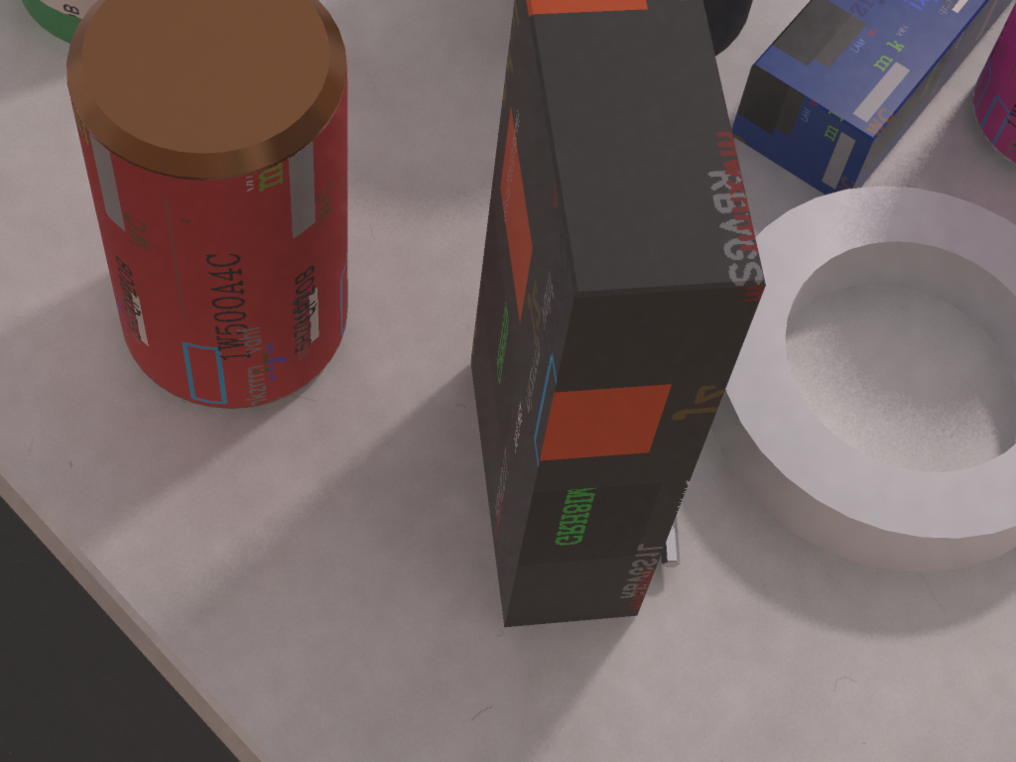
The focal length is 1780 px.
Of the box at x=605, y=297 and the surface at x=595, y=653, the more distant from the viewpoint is the surface at x=595, y=653.
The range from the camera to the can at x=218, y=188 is 16.2 inches.
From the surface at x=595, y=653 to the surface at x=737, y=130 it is 7.2 inches.
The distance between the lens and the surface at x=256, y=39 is 16.7 inches.
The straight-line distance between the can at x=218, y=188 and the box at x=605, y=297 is 4.7 inches.
